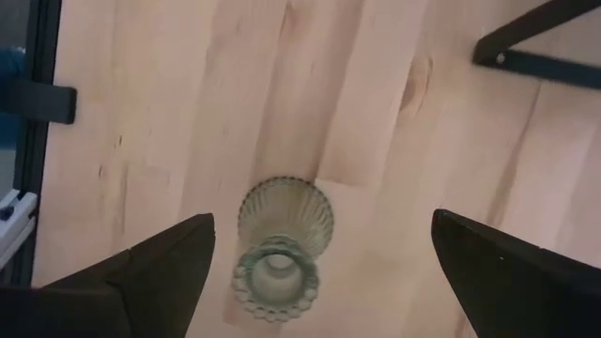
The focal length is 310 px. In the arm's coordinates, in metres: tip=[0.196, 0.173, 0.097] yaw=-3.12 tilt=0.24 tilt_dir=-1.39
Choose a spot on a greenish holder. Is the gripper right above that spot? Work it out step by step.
Greenish holder: at (280, 246)
Where the gripper would land: (318, 178)
Offset right in the picture ~ -0.019 m
Offset up in the picture ~ -0.018 m
Picture right, in the arm's axes = (cos(yaw), sin(yaw)) = (cos(-3.12), sin(-3.12)) = (-1.000, -0.022)
Picture up, in the arm's axes = (-sin(yaw), cos(yaw)) = (0.022, -1.000)
Move = offset right * picture right + offset up * picture up = -0.019 * (-1.000, -0.022) + (-0.018) * (0.022, -1.000) = (0.019, 0.018) m
New position = tip + move = (0.196, 0.173) + (0.019, 0.018) = (0.215, 0.191) m
Length of the move = sqrt(0.019**2 + 0.018**2) = 0.026 m
Lined up (within 0.02 m)? 0.026 >= 0.02, so no
